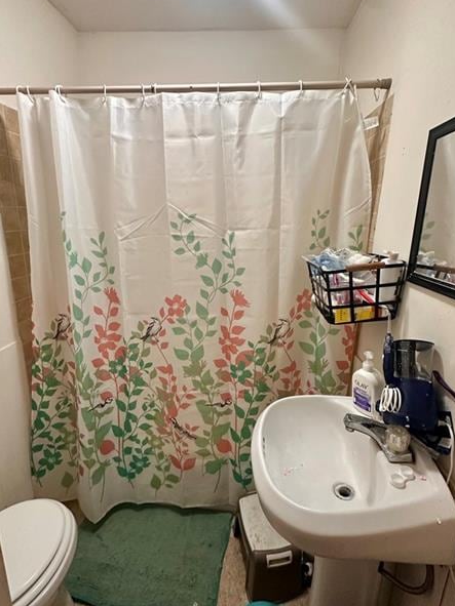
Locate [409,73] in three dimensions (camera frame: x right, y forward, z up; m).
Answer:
(0.54, 0.93, 0.69)

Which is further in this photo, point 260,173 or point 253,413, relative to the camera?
point 253,413

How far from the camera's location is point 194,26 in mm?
1475

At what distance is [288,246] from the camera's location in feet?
3.99

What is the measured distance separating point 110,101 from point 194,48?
69 cm

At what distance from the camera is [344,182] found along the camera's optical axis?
3.85 ft

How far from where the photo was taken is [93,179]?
121cm

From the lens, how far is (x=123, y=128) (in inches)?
45.9

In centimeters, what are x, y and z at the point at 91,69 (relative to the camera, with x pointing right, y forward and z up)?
(-69, 157, 119)

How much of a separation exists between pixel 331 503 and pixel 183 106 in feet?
4.49

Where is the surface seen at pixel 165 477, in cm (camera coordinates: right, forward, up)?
(-28, 148, -80)

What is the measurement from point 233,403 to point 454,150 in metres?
1.14

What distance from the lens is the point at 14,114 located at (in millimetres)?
1242

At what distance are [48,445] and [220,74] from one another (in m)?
1.94

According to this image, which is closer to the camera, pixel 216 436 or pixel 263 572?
pixel 263 572

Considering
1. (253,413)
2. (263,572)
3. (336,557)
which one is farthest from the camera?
(253,413)

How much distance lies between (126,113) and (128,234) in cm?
44

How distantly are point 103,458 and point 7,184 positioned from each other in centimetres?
121

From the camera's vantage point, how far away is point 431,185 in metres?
0.81

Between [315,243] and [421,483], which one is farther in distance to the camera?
[315,243]

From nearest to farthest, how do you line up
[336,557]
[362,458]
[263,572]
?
1. [336,557]
2. [362,458]
3. [263,572]

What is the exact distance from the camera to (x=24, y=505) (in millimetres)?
1134

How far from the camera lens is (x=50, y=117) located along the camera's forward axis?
1146 mm
